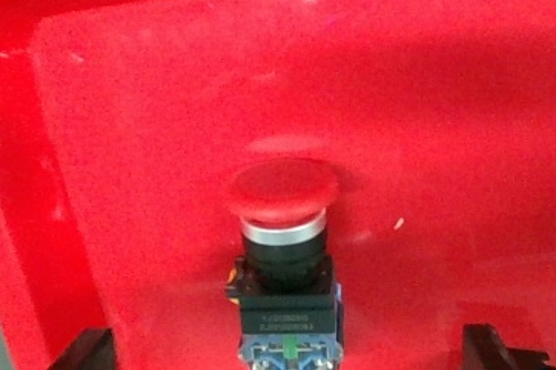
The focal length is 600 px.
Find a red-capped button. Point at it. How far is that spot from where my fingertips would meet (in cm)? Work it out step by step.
Where the fingertips would meet: pixel (291, 365), depth: about 16.4 cm
Red-capped button: pixel (278, 194), depth: about 19.3 cm
Forward = object depth - fingertip depth = 19.3 - 16.4 = 2.9 cm
Right of the fingertips: about -0.6 cm
Down from the fingertips: about -4.5 cm
Straight-line distance = sqrt(forward^2 + right^2 + down^2) = sqrt(2.9^2 + (-0.6)^2 + (-4.5)^2) = 5.4 cm
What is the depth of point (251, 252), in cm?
19.9
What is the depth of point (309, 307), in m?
0.200
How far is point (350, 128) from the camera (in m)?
0.214
